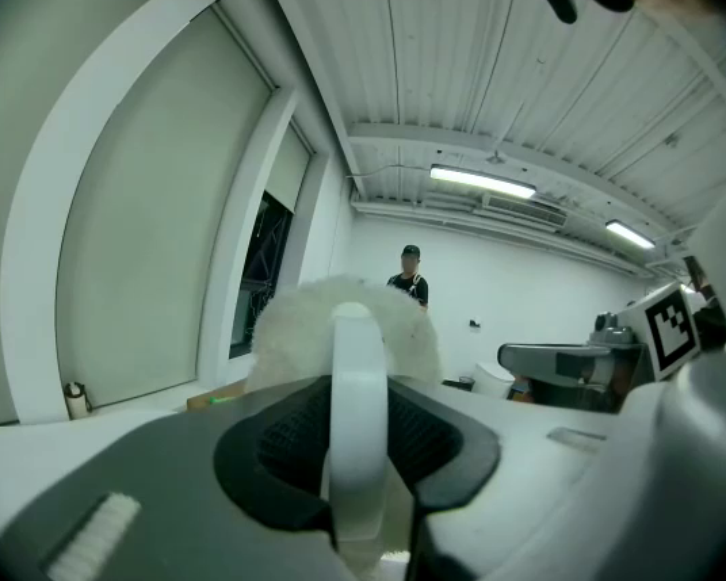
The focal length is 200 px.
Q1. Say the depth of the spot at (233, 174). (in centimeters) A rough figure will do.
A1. 105 centimeters

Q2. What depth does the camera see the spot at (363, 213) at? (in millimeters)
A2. 3322 millimeters

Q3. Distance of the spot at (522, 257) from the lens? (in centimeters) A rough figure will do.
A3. 292 centimeters

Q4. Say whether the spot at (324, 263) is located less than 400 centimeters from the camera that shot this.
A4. Yes

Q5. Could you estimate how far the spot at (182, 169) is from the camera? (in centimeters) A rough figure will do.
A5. 71 centimeters

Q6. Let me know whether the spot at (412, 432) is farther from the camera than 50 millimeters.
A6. Yes

